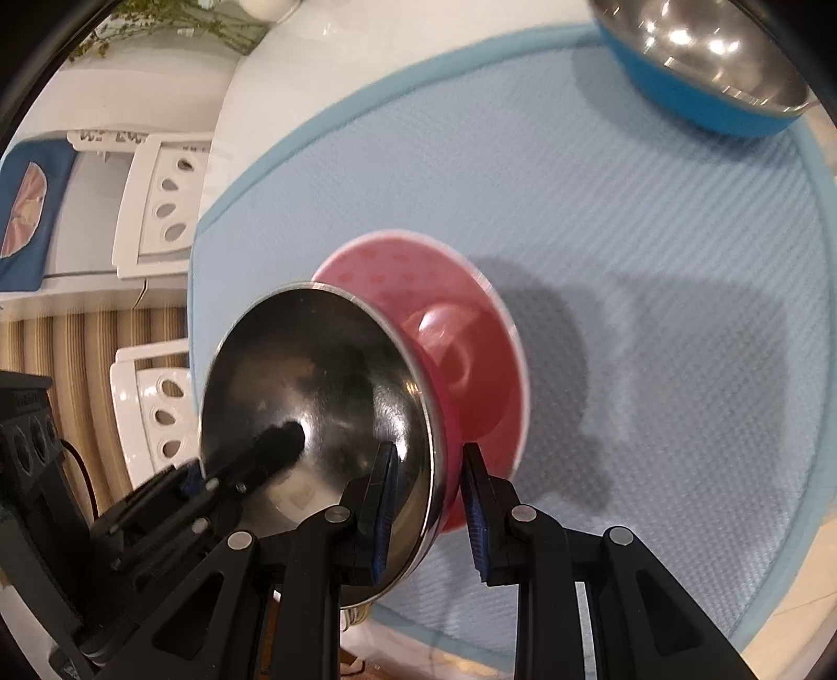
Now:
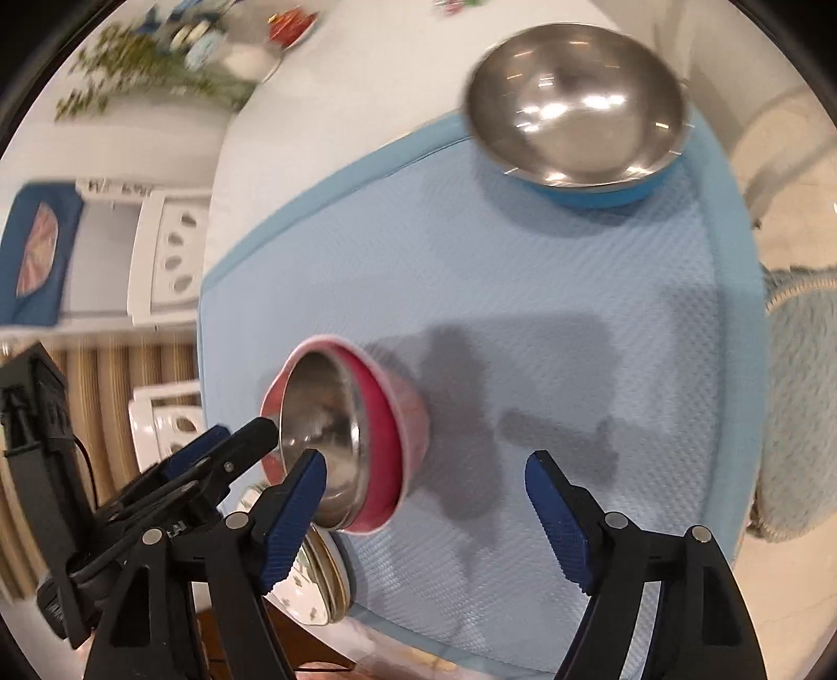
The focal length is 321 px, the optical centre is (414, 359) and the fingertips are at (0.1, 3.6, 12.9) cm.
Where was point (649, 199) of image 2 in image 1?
[761, 144]
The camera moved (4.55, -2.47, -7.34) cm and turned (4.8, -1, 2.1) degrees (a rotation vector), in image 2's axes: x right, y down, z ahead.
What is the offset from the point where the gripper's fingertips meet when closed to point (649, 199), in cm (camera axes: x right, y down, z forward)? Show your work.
Same point in image 1: (761, 144)
Lens distortion: too large to triangulate
Depth by eye ~ 13.8 cm
Right of the camera ~ 14.3 cm
Down from the camera ~ -9.8 cm
From the fingertips = (right, down, depth) - fingertips = (14.3, -9.8, 13.8) - (0.1, 3.6, 12.9) = (14.2, -13.4, 0.9) cm
Between the fingers? no
